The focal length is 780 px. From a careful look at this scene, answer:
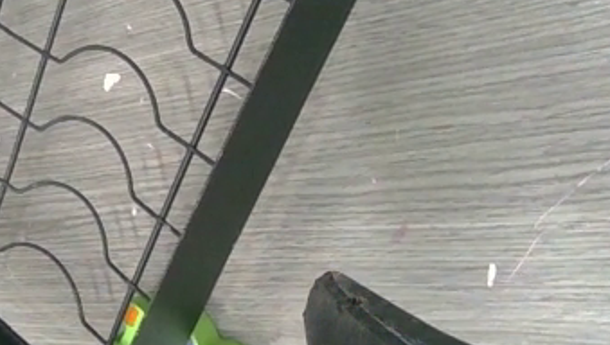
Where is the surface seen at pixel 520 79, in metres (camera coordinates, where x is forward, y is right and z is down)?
(0.291, 0.071, -0.031)

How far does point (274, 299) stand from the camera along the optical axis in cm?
34.0

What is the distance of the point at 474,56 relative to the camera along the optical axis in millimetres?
296

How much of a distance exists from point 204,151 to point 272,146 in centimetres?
3.0

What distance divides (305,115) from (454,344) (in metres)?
0.221

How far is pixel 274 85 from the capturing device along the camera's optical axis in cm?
28.4

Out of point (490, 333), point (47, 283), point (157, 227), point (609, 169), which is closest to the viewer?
point (609, 169)

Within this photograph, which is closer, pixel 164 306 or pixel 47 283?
pixel 164 306

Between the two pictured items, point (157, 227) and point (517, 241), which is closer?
point (517, 241)

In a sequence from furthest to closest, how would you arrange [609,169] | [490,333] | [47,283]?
[47,283] > [490,333] > [609,169]

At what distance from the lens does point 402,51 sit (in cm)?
30.6

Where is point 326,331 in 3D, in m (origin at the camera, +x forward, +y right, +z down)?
(0.137, 0.003, 0.027)

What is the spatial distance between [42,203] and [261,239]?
0.111 m

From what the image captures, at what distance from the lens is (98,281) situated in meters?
0.360

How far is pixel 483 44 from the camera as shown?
294 millimetres

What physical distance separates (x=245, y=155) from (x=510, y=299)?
0.107 metres

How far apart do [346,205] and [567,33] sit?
98mm

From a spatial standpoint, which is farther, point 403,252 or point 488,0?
point 403,252

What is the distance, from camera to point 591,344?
0.294m

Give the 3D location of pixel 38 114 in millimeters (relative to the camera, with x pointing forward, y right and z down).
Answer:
(356, -126, -28)

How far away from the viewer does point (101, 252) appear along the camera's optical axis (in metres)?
0.356

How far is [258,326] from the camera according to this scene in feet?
1.130

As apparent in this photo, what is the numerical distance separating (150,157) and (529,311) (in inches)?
6.25
